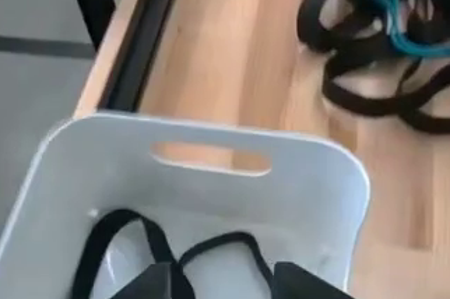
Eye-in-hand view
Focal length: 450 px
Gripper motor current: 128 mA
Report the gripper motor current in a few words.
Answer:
It is 128 mA.
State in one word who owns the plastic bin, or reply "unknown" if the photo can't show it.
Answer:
Unknown
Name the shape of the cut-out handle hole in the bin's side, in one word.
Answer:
Oblong
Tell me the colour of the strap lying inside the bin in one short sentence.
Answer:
The strap inside the bin is black.
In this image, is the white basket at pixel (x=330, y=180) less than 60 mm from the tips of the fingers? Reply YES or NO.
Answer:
NO.
